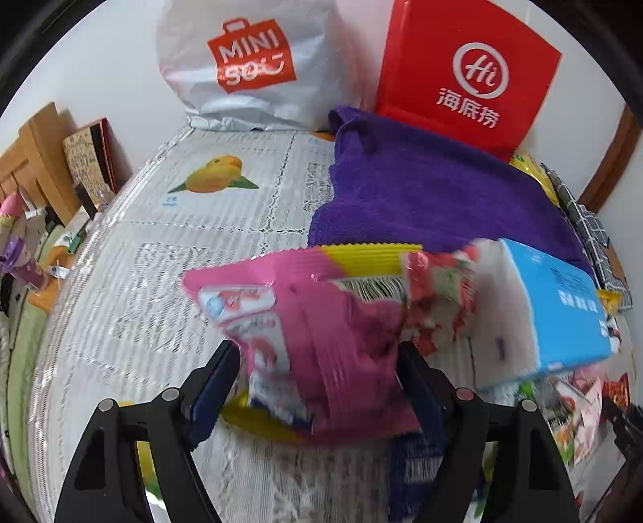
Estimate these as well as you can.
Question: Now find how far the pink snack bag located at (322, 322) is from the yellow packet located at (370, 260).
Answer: 3.3cm.

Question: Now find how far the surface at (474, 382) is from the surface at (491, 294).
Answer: 5.9cm.

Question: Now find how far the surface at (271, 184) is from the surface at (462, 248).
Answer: 16.5cm.

